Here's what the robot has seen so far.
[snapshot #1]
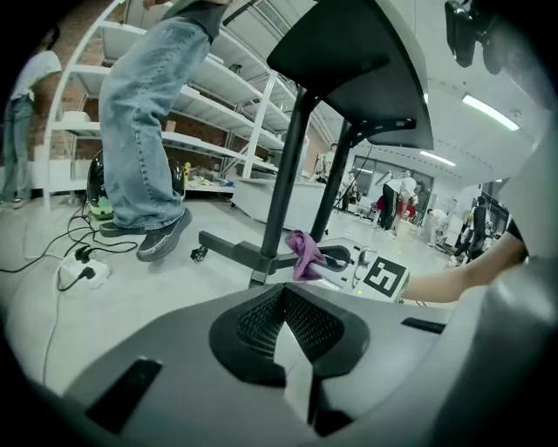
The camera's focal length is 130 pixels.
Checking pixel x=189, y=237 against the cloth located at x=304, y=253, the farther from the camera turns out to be pixel x=189, y=237.
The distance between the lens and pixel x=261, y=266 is 0.328 m.
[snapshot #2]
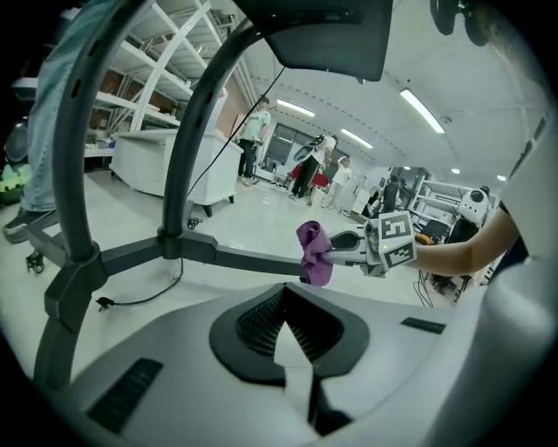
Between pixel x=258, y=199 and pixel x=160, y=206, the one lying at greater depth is pixel x=258, y=199.
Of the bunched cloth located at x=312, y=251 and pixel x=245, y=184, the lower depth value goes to the bunched cloth located at x=312, y=251.
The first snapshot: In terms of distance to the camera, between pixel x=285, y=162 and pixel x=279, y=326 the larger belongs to pixel x=285, y=162.
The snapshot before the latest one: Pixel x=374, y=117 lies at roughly 0.270 m from the camera.
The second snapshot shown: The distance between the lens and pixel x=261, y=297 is 0.081 m.
